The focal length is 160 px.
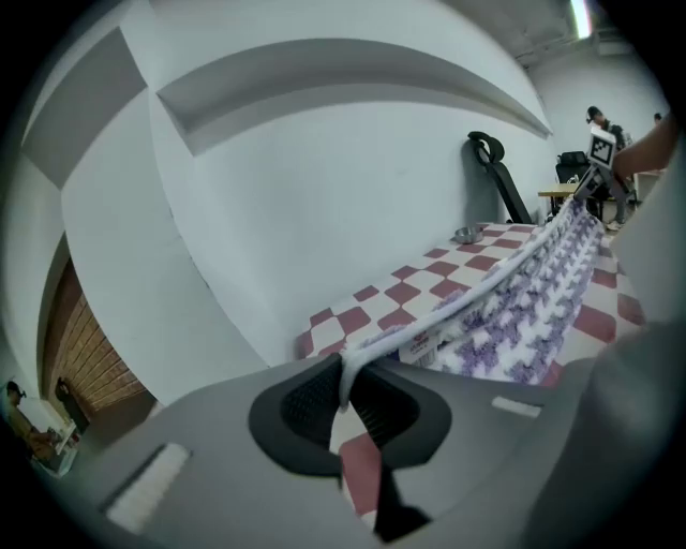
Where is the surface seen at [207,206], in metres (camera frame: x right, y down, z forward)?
(-0.347, -0.177, 0.325)

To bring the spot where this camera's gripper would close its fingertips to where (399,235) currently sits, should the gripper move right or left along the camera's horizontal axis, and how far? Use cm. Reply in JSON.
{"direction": "right", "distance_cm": 18.6}

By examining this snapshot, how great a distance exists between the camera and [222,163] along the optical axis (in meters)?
0.326

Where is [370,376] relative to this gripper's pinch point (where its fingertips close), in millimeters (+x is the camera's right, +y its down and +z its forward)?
(7, 3, -30)

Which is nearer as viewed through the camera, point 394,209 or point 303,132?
point 303,132

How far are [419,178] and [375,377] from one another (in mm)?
651

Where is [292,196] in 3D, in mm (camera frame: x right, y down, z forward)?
(-138, -215, 406)

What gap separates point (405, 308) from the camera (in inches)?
12.81

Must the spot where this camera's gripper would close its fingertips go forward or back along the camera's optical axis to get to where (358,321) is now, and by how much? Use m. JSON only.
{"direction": "forward", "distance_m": 0.242}

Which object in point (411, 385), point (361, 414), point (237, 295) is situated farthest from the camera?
point (237, 295)

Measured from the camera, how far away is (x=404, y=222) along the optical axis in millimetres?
524

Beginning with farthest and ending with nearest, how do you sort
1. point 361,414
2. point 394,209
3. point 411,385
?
point 394,209 > point 361,414 > point 411,385

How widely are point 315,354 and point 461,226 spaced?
2.512 feet

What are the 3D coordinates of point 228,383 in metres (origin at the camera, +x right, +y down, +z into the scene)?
(-0.056, 0.053, 0.060)

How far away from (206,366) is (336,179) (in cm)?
57.0

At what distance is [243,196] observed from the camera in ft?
1.206

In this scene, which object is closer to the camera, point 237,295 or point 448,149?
point 237,295

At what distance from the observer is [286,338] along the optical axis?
0.479 metres

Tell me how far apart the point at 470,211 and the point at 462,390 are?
33.95 inches

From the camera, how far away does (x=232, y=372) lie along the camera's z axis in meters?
0.273

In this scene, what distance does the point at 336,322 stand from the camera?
0.379 metres

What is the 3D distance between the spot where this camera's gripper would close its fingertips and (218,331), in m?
0.282

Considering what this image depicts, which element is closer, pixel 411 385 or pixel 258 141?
pixel 411 385

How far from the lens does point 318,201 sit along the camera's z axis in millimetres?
430

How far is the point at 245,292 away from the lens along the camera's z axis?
1.199ft

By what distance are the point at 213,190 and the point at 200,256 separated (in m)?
0.237

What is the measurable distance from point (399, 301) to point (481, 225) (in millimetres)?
537
